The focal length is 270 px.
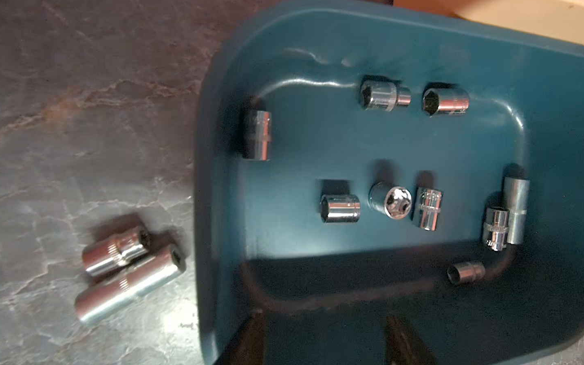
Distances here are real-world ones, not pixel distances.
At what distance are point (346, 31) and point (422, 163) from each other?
0.11 m

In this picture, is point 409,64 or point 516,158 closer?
point 409,64

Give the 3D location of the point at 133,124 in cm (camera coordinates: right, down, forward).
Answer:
(-8.2, -2.9, 15.4)

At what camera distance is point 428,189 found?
17.7 centimetres

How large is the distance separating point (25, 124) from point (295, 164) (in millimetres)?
132

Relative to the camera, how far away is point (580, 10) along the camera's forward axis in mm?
92

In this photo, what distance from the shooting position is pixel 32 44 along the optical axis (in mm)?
142

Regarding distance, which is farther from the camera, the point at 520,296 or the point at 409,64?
the point at 520,296

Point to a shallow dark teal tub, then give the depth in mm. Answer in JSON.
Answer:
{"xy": [572, 69], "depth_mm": 136}

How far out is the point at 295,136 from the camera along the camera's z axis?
167 mm

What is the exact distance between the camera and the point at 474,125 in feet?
0.62

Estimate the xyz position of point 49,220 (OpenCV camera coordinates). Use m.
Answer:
(-0.120, 0.017, 0.154)

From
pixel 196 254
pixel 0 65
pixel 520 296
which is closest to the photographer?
pixel 196 254

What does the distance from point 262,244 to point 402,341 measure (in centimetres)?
10.8

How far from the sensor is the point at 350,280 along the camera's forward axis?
188 millimetres

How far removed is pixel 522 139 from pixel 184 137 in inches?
9.78

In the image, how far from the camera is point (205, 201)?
10.1 cm

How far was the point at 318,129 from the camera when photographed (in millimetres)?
170
